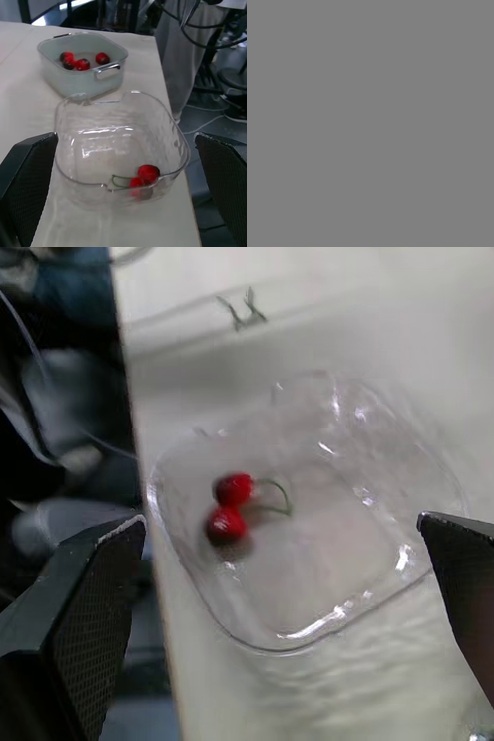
hey which is further back, the spot at pixel (76, 210) or the colander at (113, 67) colander at (113, 67)
Which is at a greater distance from the camera, the spot at pixel (88, 144) or the spot at pixel (130, 202)? spot at pixel (88, 144)
distance from camera to the spot at pixel (209, 155) in mm? Leave out the unit. 90
Is the distance from the camera to the spot at pixel (133, 165) greater than the distance to the spot at pixel (97, 55)? Yes or no? no
